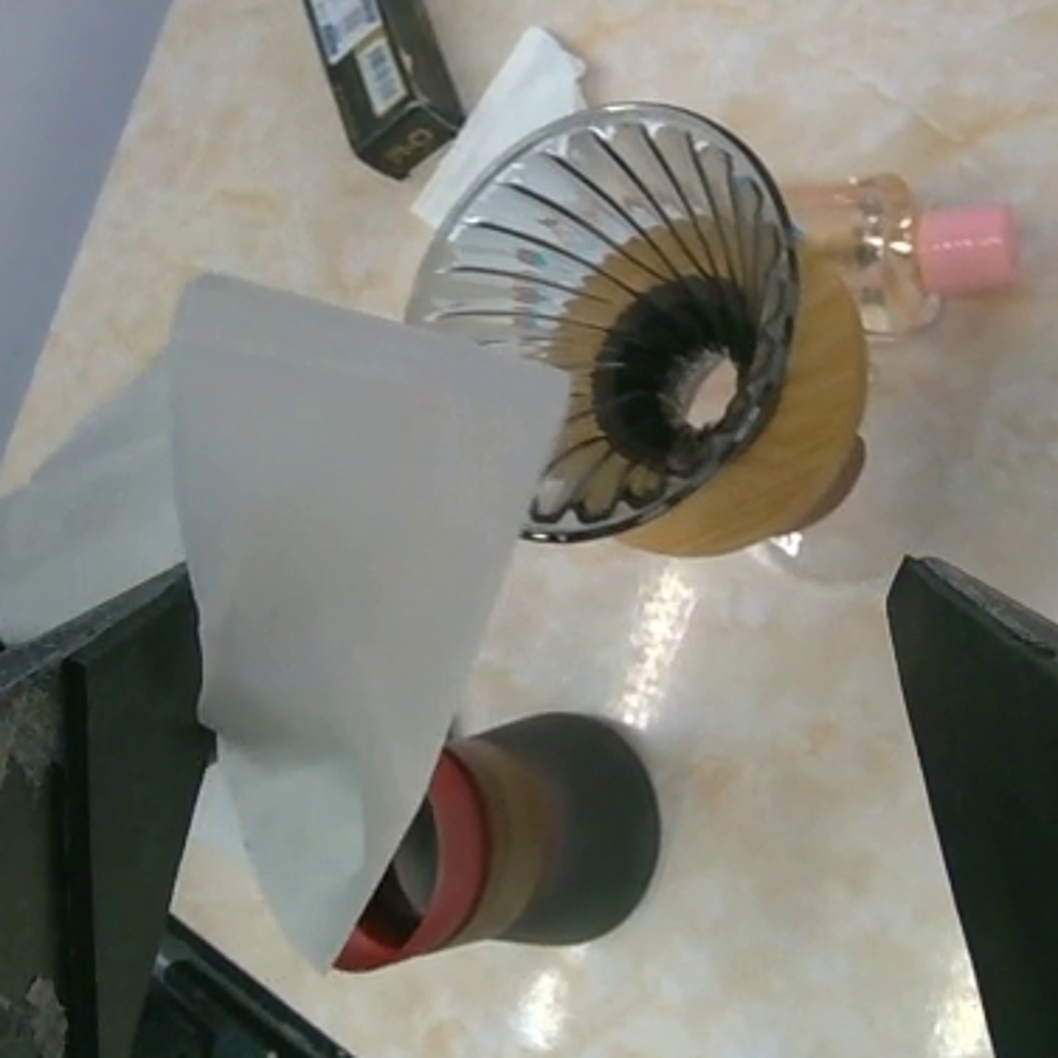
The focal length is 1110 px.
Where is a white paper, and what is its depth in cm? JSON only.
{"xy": [530, 94], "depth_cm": 55.5}
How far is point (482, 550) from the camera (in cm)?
13.0
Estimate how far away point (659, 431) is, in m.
0.319
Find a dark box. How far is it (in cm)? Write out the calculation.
Pixel: (370, 18)
Endpoints: (320, 47), (423, 9)
Span in pixels = √((423 - 320)² + (47 - 9)²) = 110 px
True span ≈ 6.0 cm
Depth = focal length · true span / span in pixels = 1110 · 6.0 / 110 = 60.5 cm
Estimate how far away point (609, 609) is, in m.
0.473
